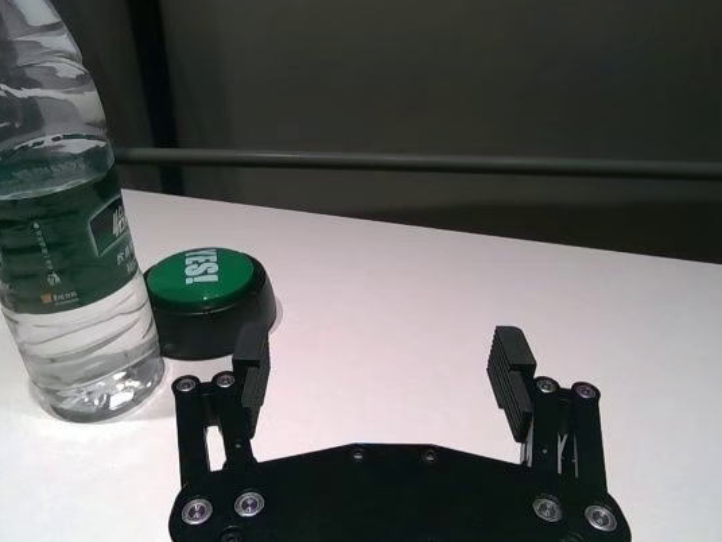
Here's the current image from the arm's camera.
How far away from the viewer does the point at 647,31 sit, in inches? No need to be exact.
~29 in
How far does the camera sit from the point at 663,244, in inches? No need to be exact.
~34 in
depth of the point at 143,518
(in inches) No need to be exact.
~9 in
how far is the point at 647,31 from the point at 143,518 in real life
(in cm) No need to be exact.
~82 cm
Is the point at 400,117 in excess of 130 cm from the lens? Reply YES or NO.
NO
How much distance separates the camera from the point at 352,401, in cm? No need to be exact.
~29 cm
